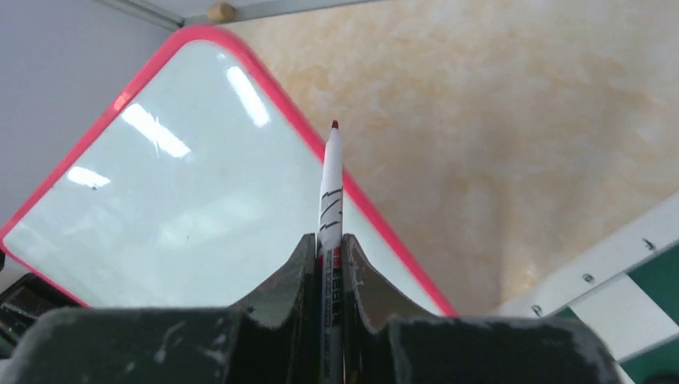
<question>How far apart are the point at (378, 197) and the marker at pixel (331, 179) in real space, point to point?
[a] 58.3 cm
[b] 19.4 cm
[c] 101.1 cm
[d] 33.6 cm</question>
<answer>[b] 19.4 cm</answer>
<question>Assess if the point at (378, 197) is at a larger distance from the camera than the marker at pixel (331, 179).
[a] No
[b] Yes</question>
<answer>[b] Yes</answer>
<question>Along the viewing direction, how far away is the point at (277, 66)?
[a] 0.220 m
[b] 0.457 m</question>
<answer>[b] 0.457 m</answer>
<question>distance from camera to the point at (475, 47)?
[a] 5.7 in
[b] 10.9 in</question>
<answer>[b] 10.9 in</answer>
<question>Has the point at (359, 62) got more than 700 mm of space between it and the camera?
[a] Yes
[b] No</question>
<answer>[b] No</answer>
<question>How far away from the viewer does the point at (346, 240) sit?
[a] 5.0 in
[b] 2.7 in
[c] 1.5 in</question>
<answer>[a] 5.0 in</answer>
